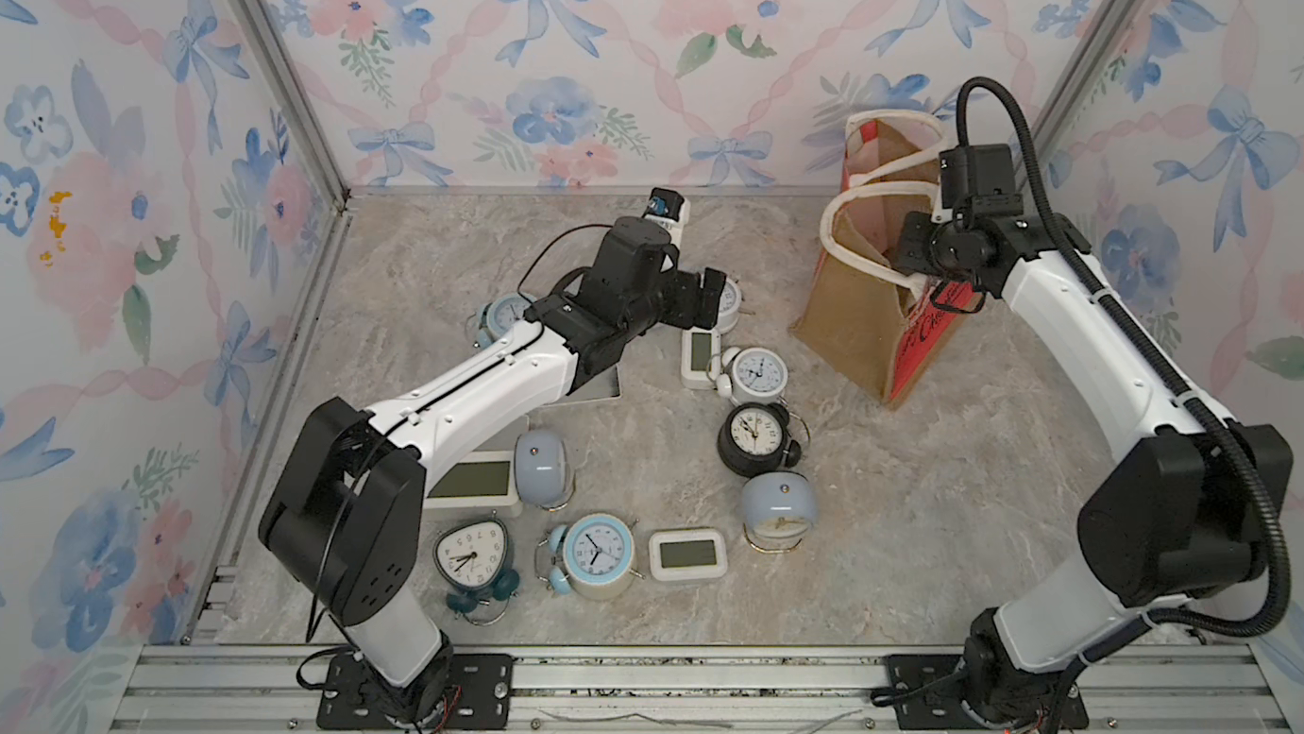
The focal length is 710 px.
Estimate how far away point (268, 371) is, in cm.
105.9
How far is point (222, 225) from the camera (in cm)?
94.4
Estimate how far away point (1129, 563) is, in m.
0.472
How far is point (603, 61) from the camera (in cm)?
107.9
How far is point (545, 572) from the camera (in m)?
0.811
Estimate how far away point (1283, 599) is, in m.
0.418
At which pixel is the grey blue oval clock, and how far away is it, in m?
(540, 462), 0.831 m
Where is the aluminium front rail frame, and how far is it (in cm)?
(577, 700), 76.5 cm
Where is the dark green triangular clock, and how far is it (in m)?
(472, 554), 0.809 m
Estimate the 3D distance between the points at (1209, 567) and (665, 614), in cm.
52.8
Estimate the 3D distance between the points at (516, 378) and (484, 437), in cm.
5.1
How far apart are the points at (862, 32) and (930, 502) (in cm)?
66.0
